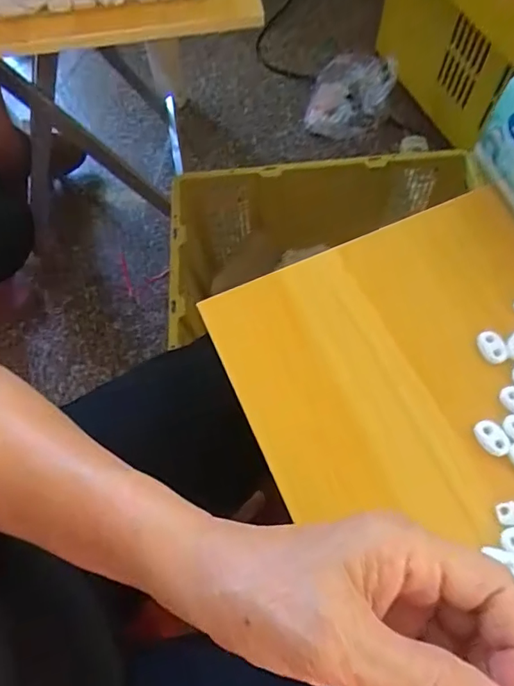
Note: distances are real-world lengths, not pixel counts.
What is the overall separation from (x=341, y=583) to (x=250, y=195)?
2.223 feet

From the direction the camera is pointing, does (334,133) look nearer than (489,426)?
No

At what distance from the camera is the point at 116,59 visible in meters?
1.003

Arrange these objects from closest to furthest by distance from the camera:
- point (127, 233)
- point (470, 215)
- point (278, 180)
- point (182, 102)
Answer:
1. point (470, 215)
2. point (278, 180)
3. point (127, 233)
4. point (182, 102)

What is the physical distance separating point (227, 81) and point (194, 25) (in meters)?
0.736

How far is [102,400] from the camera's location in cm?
47.3

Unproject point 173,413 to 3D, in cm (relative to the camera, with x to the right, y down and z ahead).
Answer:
(-8.6, 7.2, 49.3)

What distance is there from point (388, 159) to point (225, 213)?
26.7 centimetres

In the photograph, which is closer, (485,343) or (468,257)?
(485,343)

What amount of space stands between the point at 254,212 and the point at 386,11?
2.315 feet

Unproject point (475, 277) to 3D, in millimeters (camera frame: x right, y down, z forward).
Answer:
(172, -51, 378)

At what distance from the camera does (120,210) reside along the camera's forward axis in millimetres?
994

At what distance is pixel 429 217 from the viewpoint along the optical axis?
36.3 centimetres

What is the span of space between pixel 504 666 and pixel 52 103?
0.800 meters

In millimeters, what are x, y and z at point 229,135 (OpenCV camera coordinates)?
(-64, -478, 1110)

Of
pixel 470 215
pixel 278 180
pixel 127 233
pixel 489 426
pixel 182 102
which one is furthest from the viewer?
pixel 182 102

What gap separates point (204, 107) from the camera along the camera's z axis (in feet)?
3.694

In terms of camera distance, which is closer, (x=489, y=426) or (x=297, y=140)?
(x=489, y=426)

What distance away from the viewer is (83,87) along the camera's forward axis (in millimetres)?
1081

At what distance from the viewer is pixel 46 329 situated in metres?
0.933

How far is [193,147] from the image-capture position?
1111 millimetres

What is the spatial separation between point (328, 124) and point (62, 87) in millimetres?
607

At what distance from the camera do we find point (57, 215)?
40.17 inches
